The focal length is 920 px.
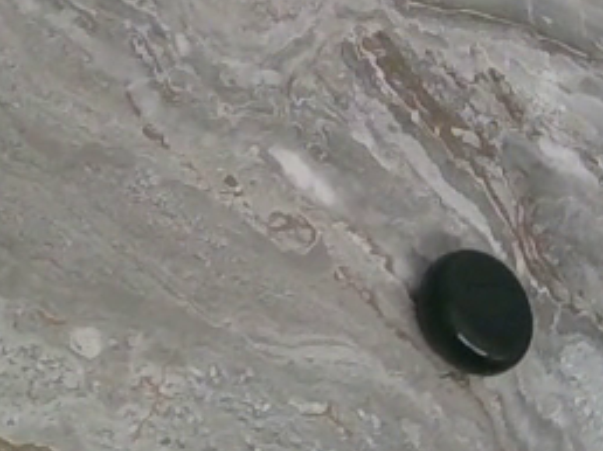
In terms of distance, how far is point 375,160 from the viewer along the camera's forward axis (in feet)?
1.28

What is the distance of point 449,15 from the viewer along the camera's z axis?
0.45 meters

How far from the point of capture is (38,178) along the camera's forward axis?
1.001 ft

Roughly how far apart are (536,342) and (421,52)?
140 millimetres

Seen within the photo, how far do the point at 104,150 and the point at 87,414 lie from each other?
3.61 inches

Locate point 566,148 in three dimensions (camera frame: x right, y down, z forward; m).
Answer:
(0.130, -0.039, 0.461)

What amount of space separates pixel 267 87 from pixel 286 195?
0.158ft

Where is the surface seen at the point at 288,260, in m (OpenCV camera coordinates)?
(-0.005, 0.012, 0.347)

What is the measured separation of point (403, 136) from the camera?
404 mm

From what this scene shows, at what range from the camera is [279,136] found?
14.45 inches

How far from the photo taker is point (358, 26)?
41.6cm

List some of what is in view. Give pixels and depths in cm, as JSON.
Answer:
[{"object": "black disc", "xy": [475, 311], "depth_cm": 36.0}]

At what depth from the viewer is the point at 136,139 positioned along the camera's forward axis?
13.04 inches

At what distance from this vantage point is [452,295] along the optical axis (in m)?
0.36
